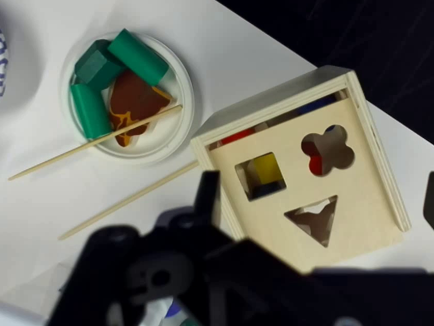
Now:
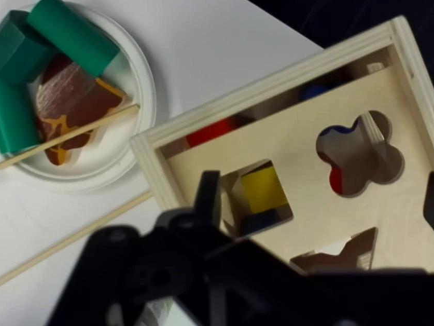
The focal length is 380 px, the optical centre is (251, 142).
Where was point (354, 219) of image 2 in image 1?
[324, 190]
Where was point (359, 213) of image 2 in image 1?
[326, 186]
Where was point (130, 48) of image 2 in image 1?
[176, 64]
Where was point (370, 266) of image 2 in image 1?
[335, 221]
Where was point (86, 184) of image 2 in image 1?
[144, 160]
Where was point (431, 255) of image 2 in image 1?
[370, 212]
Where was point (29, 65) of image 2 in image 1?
[108, 78]
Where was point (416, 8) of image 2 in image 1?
[414, 1]
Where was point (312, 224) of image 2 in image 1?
[297, 191]
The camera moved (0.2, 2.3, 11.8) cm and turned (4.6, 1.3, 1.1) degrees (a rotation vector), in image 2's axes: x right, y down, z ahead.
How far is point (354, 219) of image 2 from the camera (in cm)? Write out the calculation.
Same point in image 1: (324, 190)
Lens distortion: small
Corrected for the turn = (324, 190) rotated by (-4.6, -1.3, -1.1) degrees = (317, 220)
Shift in x = 317 − 354 = -37 px
Pixels from centre = 317 − 251 = 66 px
Depth = (focal length × move right − pixels from centre × move ahead) / shift = (380 × 0.2 − 66 × 11.8) / (-37) = (76 − 778.8) / (-37) = -702.8 / (-37) = 19.0 cm
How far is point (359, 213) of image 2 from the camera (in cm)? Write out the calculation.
Same point in image 1: (326, 186)
Lens distortion: small
Corrected for the turn = (326, 186) rotated by (-4.6, -1.3, -1.1) degrees = (319, 216)
Shift in x = 319 − 359 = -40 px
Pixels from centre = 319 − 251 = 68 px
Depth = (focal length × move right − pixels from centre × move ahead) / shift = (380 × 0.2 − 68 × 11.8) / (-40) = (76 − 802.4) / (-40) = -726.4 / (-40) = 18.2 cm
